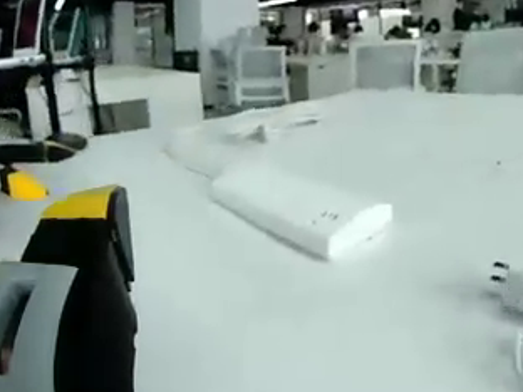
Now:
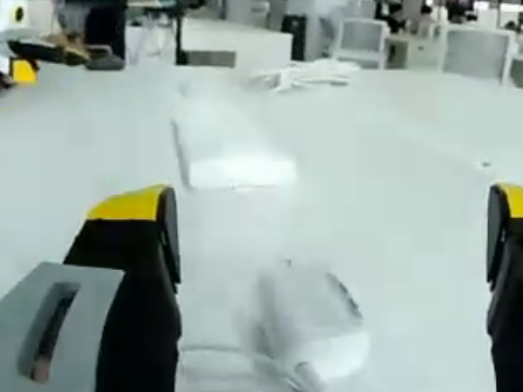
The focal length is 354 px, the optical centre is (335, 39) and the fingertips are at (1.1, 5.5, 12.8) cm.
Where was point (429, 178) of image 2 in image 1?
[467, 187]
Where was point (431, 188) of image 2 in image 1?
[476, 193]
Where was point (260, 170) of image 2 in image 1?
[373, 222]
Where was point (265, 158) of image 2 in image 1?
[365, 209]
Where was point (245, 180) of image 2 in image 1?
[364, 235]
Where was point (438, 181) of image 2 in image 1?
[475, 187]
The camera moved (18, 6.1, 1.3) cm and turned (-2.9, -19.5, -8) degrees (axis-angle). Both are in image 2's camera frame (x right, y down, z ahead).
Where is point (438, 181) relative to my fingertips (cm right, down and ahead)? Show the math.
Match in image 1: (475, 187)
Lens distortion: too large to triangulate
Depth ≈ 32.4 cm
Right of the camera ≈ 10.3 cm
Down from the camera ≈ 14.3 cm
Offset = (right, down, depth) - fingertips = (10.3, 14.3, 32.4) - (1.1, 5.5, 12.8) = (9.2, 8.8, 19.6) cm
Between the fingers? no
